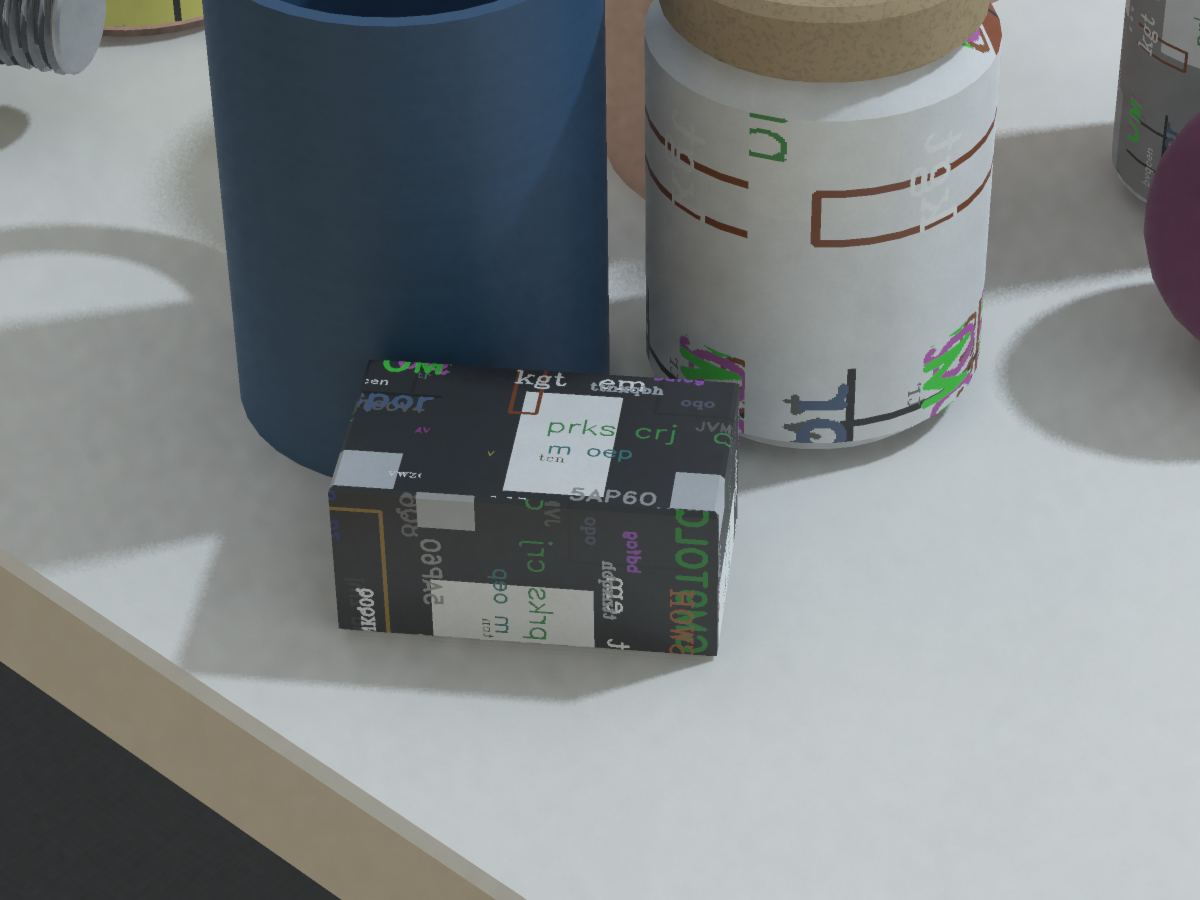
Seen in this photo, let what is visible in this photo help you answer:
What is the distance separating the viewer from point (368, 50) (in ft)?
1.830

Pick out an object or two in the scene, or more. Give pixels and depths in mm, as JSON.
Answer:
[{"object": "box", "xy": [537, 507], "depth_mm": 560}]

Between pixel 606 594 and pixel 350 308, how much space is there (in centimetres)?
7.2

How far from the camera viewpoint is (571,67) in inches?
22.78

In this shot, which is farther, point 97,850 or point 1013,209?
point 97,850

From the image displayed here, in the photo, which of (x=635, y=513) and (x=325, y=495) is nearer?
(x=635, y=513)

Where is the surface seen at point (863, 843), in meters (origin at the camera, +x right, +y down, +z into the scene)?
(0.043, 0.064, 0.539)

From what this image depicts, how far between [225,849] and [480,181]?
1.020 meters

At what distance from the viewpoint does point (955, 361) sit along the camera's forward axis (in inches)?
24.35

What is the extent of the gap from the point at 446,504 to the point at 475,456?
12mm

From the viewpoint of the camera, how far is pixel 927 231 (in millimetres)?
592

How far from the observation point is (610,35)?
68.3 cm

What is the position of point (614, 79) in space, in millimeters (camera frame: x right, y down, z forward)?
(3, -77, 687)

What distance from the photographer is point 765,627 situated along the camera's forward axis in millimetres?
582

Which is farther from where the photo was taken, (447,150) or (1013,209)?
(1013,209)

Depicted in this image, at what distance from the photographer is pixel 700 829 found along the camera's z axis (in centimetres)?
54.2

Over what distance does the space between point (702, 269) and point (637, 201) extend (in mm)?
93

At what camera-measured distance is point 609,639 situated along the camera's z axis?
57.6 cm
